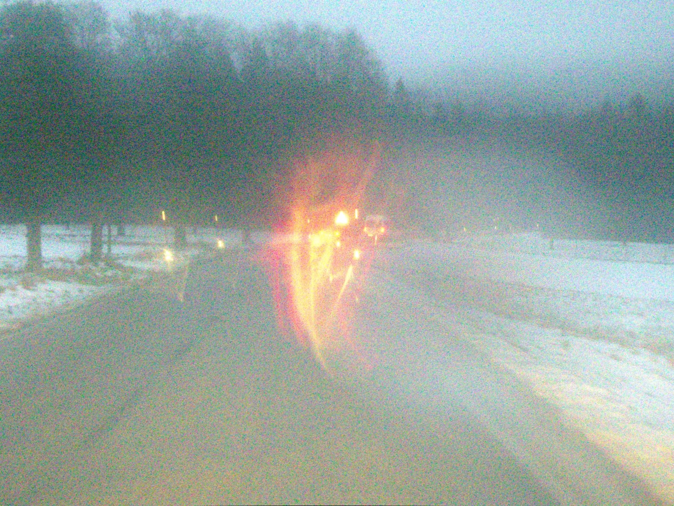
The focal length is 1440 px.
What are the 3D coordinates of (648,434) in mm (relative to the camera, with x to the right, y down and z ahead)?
(2289, 1328, 10673)

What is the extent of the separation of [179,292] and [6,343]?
32.0m

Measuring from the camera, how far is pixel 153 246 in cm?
5241

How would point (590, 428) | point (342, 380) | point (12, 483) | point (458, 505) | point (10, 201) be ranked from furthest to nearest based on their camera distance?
point (10, 201) > point (342, 380) > point (590, 428) > point (12, 483) > point (458, 505)

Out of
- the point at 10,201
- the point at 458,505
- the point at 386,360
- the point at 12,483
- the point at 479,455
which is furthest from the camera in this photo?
the point at 10,201

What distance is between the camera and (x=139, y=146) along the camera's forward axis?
4294 centimetres

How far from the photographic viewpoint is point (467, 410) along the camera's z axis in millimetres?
12427

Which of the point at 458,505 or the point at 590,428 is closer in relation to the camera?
the point at 458,505

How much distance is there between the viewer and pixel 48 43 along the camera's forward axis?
4015cm

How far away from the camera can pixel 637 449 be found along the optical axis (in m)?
9.96

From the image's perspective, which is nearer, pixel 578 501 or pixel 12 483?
pixel 578 501

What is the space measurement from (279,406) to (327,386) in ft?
5.94

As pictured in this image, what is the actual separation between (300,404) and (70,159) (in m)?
29.7

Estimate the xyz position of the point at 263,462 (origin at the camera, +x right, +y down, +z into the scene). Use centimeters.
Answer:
(-49, 138, 963)

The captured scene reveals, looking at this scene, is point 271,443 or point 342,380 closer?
point 271,443

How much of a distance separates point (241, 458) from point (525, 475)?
6.25ft

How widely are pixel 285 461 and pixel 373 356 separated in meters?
8.32

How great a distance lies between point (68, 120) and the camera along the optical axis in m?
41.6

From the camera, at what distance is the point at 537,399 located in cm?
1318

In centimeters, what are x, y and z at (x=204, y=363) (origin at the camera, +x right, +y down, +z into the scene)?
(-148, 122, 1616)

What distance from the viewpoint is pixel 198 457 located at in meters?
9.73

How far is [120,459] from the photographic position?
9505mm

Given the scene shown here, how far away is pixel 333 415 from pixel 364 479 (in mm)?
3092
